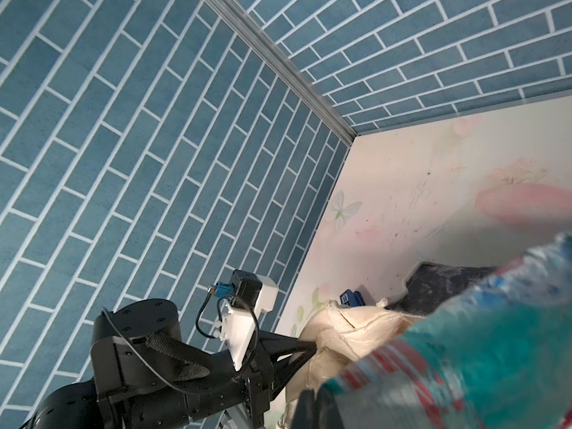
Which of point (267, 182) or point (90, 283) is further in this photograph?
point (267, 182)

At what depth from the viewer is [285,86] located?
77.9cm

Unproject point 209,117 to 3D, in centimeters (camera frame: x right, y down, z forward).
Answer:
(-16.2, -19.5, 67.9)

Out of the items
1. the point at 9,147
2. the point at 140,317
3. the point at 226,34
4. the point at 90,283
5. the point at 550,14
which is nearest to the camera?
the point at 140,317

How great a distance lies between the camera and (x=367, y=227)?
0.64 metres

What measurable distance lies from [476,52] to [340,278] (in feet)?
1.52

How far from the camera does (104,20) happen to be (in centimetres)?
57.5

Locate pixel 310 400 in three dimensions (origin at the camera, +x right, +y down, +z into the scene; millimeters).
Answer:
(7, 51, 83)

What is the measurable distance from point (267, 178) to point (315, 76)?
264 mm

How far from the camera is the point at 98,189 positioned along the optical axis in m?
0.57

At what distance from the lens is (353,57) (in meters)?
0.64

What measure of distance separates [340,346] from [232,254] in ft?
1.37

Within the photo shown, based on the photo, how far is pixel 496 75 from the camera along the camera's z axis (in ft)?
1.67

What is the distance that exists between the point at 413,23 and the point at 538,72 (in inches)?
8.63

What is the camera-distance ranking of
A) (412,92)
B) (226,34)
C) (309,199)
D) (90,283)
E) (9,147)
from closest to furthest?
(9,147), (90,283), (412,92), (226,34), (309,199)

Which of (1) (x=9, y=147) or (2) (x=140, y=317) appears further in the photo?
(1) (x=9, y=147)

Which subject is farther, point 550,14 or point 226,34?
point 226,34

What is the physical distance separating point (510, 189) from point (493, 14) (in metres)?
0.25

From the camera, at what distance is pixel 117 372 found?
0.803 ft

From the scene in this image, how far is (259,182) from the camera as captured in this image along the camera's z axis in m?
0.75

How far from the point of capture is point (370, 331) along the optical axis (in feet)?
1.00

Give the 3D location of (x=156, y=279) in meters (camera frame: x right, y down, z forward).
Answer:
(-0.264, 0.130, 0.633)

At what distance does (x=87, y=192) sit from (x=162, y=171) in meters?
0.13
